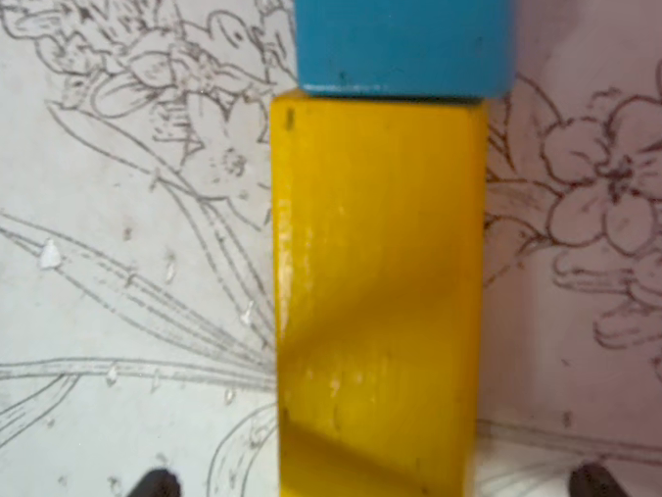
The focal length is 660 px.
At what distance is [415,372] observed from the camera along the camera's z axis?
96 millimetres

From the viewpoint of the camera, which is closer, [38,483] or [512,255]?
[512,255]

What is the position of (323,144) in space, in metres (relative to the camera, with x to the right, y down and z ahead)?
(-0.001, -0.014, 0.090)

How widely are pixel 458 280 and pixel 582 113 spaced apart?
3.0 cm

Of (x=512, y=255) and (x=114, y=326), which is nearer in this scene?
(x=512, y=255)

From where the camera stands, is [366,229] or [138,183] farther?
[138,183]

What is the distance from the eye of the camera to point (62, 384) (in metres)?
0.144

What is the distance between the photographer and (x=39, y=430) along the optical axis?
150mm

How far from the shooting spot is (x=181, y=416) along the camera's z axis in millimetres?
136

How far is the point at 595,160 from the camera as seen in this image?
9.4 centimetres

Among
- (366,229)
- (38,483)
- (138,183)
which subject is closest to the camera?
(366,229)

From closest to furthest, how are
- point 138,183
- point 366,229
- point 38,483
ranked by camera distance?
point 366,229 → point 138,183 → point 38,483

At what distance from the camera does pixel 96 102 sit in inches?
4.74

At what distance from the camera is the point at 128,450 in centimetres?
14.3

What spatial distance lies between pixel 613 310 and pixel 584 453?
0.024 metres

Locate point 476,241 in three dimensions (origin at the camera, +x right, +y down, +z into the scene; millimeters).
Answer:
(20, -1, 91)

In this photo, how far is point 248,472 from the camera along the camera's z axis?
5.29 inches

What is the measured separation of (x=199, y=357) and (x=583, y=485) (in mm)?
70

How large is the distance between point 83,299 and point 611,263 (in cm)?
9.7

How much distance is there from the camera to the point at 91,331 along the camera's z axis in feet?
0.450

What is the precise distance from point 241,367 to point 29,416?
2.08 inches

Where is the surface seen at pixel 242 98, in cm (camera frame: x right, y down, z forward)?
(-1.5, -2.4, 11.0)

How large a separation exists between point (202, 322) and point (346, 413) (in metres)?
0.038
